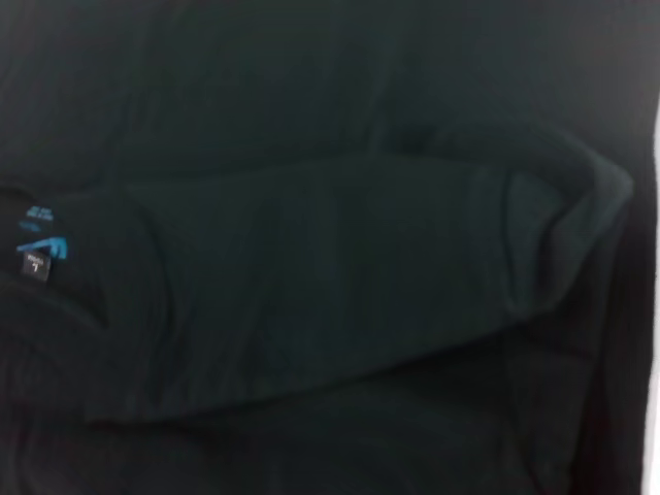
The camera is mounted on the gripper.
Q1. Give the depth of point (x=157, y=194) relative to the camera. Answer in cm. Just the number.
A1. 31.8

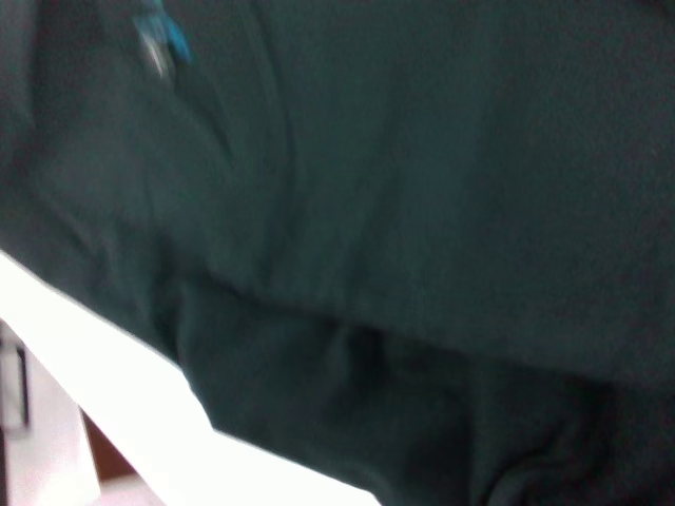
Q2. Give the depth of point (x=18, y=33) relative to the camera. Answer in cm. Just the number.
A2. 35.4

